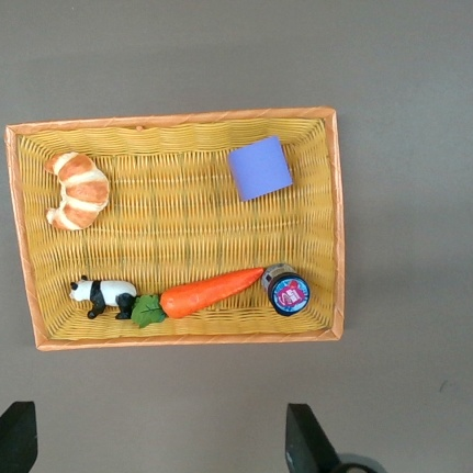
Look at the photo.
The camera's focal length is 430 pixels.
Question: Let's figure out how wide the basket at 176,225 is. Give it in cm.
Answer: 27.8 cm

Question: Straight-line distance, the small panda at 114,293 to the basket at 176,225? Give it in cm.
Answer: 12.3 cm

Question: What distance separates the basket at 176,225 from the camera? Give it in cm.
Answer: 57.7 cm

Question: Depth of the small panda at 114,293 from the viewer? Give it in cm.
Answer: 56.4 cm

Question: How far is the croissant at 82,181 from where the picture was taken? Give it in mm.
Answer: 525 mm

